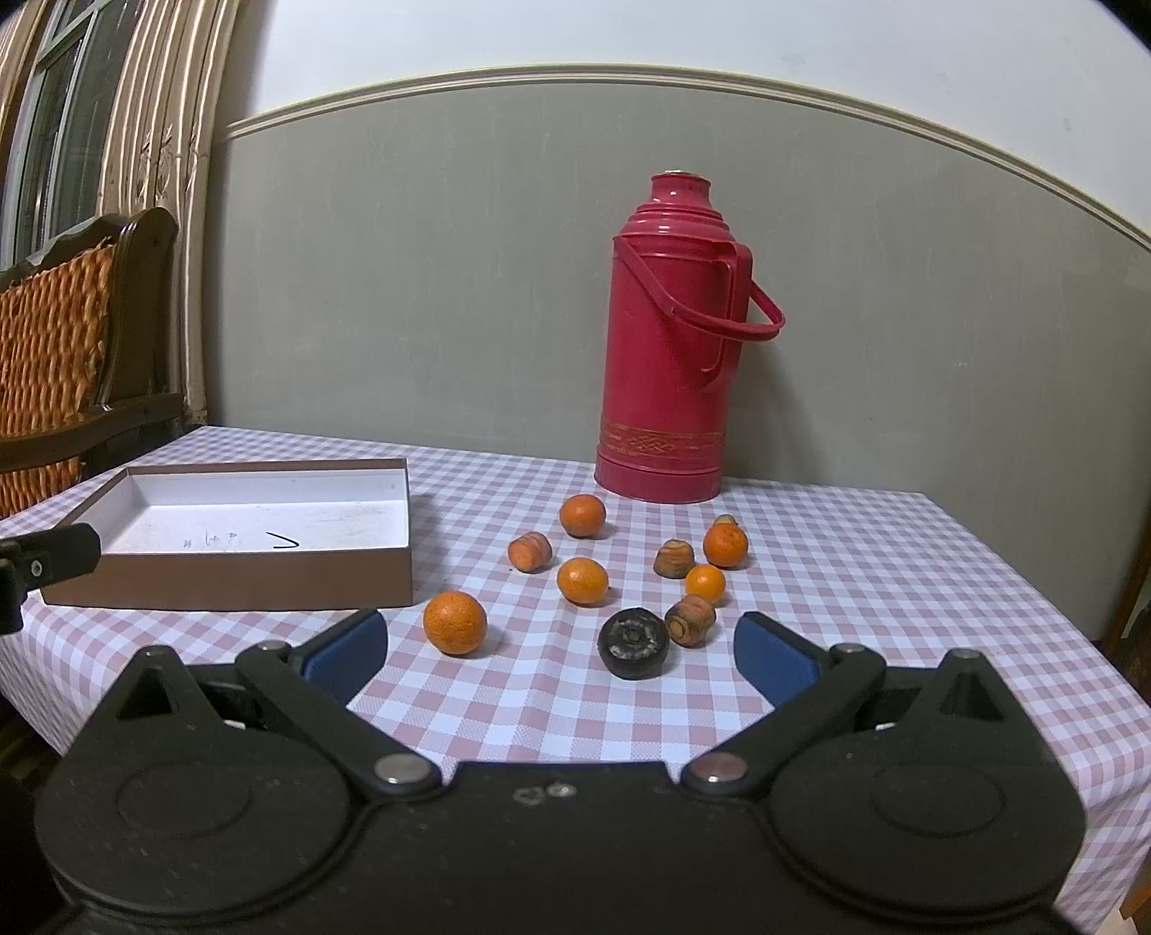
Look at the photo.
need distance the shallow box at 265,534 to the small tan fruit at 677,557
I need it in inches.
14.1

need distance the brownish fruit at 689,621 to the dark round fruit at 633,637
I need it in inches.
1.7

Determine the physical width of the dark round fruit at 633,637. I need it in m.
0.041

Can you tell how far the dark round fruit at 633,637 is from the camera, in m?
0.302

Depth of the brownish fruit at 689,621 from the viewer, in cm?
32.3

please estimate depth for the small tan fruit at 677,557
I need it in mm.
417

